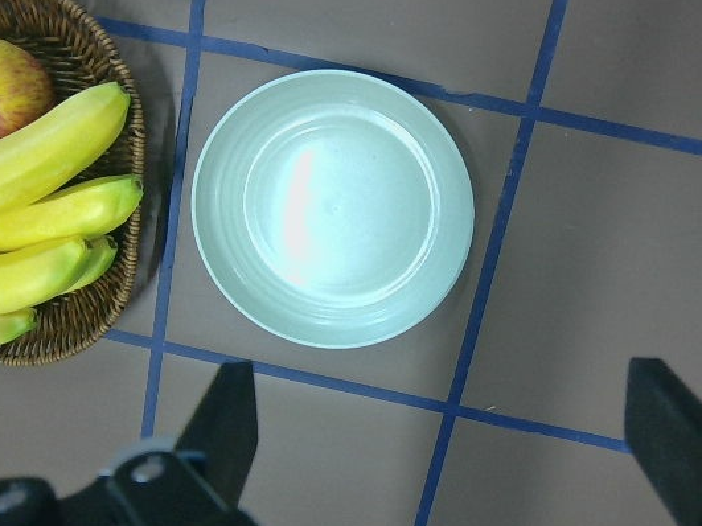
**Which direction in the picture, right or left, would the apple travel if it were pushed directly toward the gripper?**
right

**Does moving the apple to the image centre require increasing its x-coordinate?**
yes

